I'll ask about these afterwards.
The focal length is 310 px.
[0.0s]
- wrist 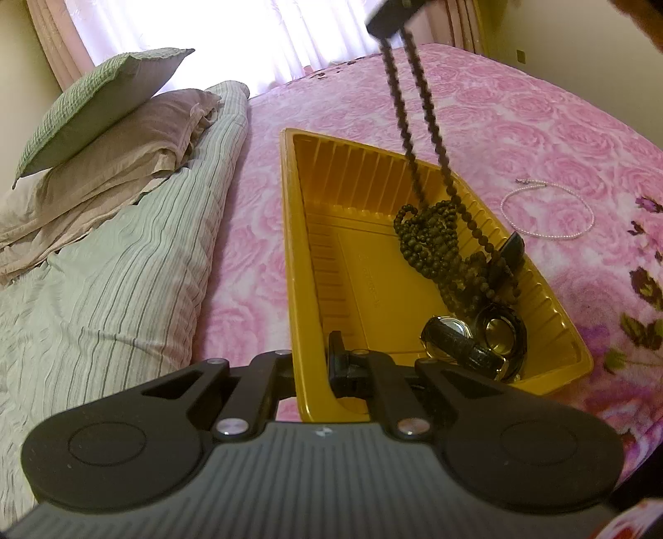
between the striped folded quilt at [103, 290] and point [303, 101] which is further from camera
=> point [303, 101]
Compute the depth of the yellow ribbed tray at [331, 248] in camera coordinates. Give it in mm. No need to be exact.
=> 258 mm
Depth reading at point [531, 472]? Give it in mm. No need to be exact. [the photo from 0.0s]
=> 37 mm
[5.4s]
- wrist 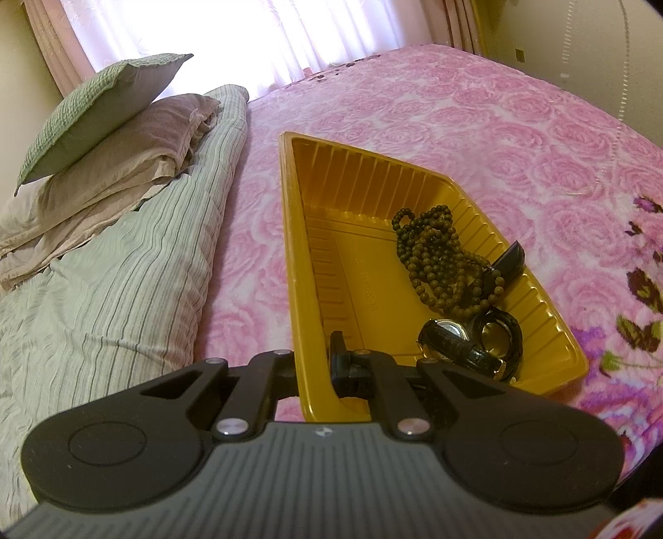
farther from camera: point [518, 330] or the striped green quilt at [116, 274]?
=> the striped green quilt at [116, 274]
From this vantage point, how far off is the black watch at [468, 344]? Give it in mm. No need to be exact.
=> 178 mm
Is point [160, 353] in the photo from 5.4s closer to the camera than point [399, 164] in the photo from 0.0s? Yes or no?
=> yes
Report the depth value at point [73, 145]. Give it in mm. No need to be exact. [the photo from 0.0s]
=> 441 mm
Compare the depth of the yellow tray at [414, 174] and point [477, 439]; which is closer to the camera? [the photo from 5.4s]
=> point [477, 439]
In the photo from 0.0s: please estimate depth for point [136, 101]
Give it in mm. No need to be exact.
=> 477 mm
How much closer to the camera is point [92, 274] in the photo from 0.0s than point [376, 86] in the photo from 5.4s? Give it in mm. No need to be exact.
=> 510 mm
